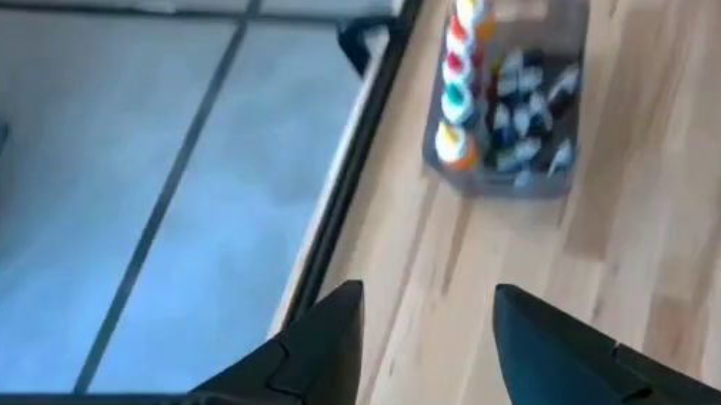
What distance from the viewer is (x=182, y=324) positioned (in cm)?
163.1

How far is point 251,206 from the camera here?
5.559ft

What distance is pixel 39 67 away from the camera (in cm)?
260.4

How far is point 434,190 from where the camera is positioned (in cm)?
50.2

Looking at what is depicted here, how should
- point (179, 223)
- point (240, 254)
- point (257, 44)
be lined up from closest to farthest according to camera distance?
1. point (240, 254)
2. point (179, 223)
3. point (257, 44)

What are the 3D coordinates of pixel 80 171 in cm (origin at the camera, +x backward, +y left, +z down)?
(-215.2, 124.1, -13.3)

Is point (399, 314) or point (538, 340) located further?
point (399, 314)

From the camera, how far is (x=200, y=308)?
162.3 centimetres

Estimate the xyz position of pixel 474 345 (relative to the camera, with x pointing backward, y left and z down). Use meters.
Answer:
(-0.426, -0.109, 0.136)

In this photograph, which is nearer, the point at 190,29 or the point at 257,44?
the point at 257,44

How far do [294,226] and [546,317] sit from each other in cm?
152.8

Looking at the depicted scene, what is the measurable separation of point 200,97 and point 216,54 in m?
0.213

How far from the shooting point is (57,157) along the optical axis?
7.403 feet

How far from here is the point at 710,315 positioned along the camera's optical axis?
1.169 feet

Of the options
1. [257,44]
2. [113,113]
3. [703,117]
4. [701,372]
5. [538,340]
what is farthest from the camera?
[113,113]

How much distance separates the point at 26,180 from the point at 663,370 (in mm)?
2749

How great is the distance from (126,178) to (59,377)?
2.642 feet

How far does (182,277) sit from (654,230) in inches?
63.51

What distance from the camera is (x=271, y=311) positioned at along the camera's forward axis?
1.504 meters

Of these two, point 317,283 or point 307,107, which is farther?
point 307,107

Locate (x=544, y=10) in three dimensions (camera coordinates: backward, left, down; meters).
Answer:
(-0.525, -0.212, -0.220)

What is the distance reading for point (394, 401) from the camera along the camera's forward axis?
43.7cm

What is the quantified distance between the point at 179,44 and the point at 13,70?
1170 mm
